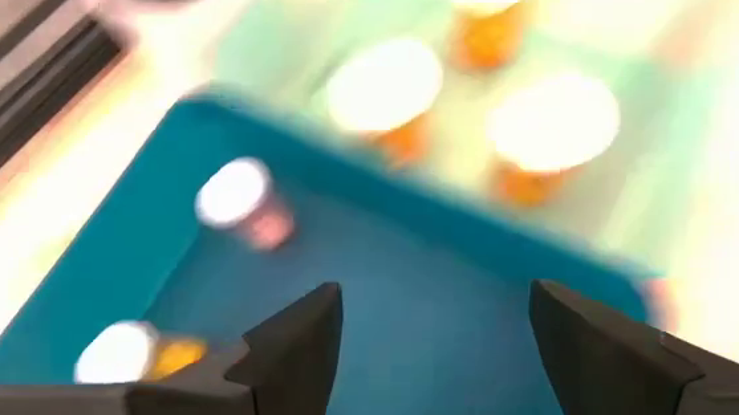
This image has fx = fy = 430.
Give me the range from the camera to the surface at column 617, row 394. Tell me briefly.
Looks like 6.6 centimeters.
If I'm looking through this camera, how far away is the surface at column 45, row 47? Answer in a sentence.
The camera is 31.6 centimeters from the surface at column 45, row 47.
From where this photo was taken, how far away is the surface at column 618, row 65? Tell me briefly.
28.2 centimeters or so.
I'm trying to tell which is farther from the camera, the surface at column 575, row 129 or the surface at column 597, row 208. Tell me briefly.
the surface at column 597, row 208
Depth reading at the surface at column 423, row 88? Answer in a sentence.
It's 21.5 centimeters away.
Any idea how far the surface at column 423, row 88 is from the surface at column 597, row 208? Tell me briefly.
Roughly 13.0 centimeters.
